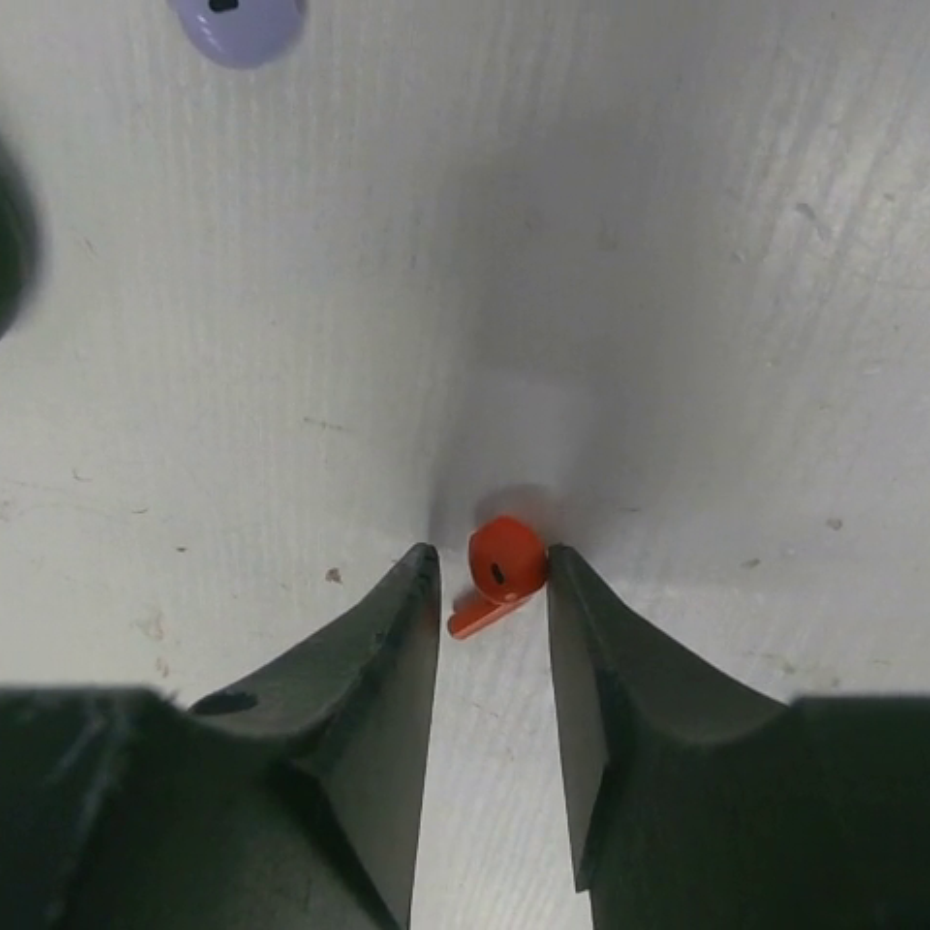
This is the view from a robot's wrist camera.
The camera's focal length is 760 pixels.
The sideways correction needed to align the end effector with the lilac earbud is 1.4 inches to the left.
The remaining forward travel before the fingers are even with the lilac earbud is 1.3 inches.
